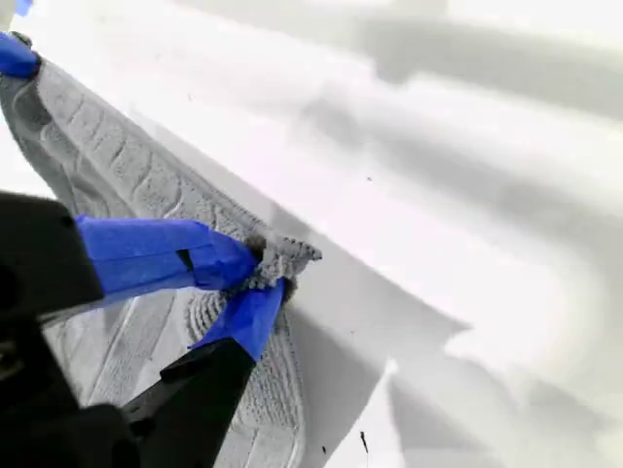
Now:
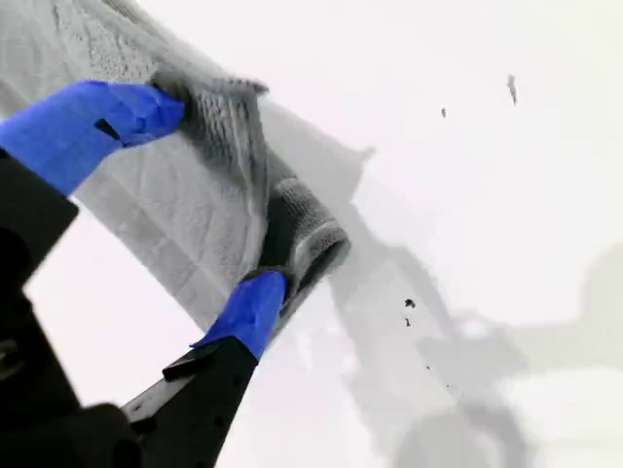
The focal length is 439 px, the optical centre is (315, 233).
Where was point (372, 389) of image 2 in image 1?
out of view
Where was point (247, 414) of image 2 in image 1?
out of view
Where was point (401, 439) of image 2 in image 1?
out of view
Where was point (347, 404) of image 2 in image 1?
out of view
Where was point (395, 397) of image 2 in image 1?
out of view
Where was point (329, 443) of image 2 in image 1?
out of view
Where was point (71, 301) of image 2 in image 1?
out of view
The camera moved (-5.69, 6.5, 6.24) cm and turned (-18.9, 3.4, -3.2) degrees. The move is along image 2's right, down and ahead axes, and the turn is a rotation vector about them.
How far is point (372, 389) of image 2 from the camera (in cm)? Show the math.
Match in image 1: out of view, so can't triangulate
Estimated depth ≈ 19.1 cm
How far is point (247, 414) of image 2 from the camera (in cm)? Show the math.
Match in image 1: out of view, so can't triangulate
Estimated depth ≈ 24.0 cm
